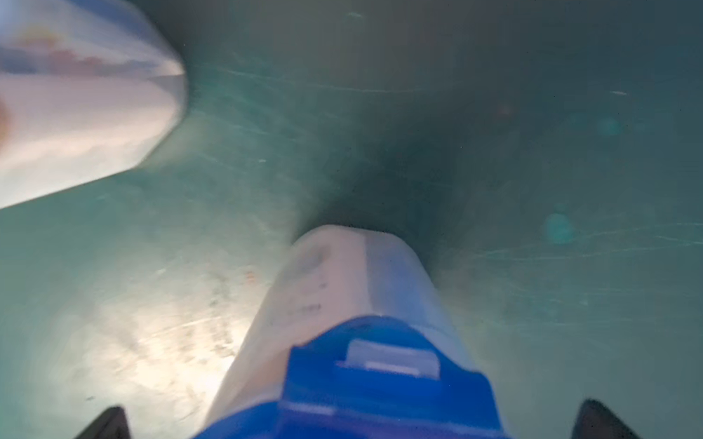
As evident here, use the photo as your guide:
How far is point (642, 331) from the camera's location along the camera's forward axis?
0.723 ft

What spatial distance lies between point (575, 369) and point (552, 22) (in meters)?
0.145

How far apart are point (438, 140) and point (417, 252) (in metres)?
0.048

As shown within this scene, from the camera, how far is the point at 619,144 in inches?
8.10

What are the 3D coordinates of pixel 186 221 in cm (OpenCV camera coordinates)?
(-7.8, -0.1, 22.3)

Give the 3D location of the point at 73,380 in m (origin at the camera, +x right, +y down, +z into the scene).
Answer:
(-0.140, 0.074, 0.242)

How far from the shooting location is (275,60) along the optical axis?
0.206 metres

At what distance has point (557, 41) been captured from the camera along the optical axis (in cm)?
19.9

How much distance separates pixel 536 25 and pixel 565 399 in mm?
158

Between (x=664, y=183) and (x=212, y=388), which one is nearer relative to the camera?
(x=664, y=183)

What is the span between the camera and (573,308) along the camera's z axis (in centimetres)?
22.0

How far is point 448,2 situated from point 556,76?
5.5 cm

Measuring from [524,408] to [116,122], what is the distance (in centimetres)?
20.9

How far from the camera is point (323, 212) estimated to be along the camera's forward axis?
0.717 feet

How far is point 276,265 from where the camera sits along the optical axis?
22.4 centimetres

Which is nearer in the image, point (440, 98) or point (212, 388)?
point (440, 98)

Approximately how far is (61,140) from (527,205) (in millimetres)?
182

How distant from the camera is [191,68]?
20.9 cm

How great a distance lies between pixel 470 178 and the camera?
212mm

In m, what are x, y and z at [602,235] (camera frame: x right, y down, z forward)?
(0.111, 0.006, 0.213)
